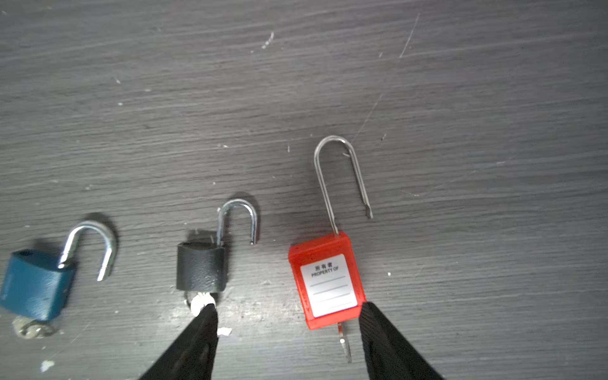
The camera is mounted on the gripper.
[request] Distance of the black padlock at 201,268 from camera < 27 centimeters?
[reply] Yep.
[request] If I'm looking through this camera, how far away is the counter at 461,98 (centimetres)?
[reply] Roughly 13.9 centimeters.
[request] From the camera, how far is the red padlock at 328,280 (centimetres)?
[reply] Roughly 12.8 centimeters.
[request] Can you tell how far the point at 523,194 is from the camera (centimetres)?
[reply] Roughly 14.0 centimeters.
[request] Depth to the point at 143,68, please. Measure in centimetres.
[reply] Roughly 14.6 centimeters.
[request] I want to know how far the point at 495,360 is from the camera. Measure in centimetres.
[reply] Roughly 14.6 centimeters.
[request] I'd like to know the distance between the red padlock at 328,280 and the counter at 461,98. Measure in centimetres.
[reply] Roughly 14.0 centimeters.
